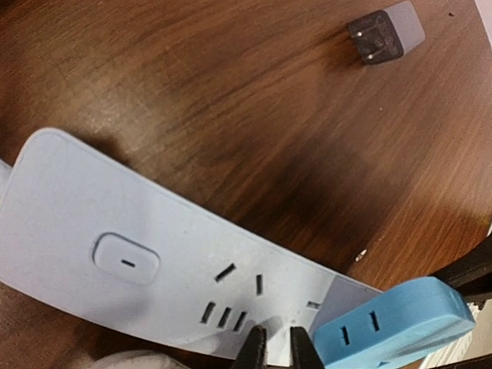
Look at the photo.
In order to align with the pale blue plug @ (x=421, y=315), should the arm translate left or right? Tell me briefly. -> I'd say right.
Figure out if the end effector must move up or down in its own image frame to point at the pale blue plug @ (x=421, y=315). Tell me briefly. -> Up in the wrist-cam view.
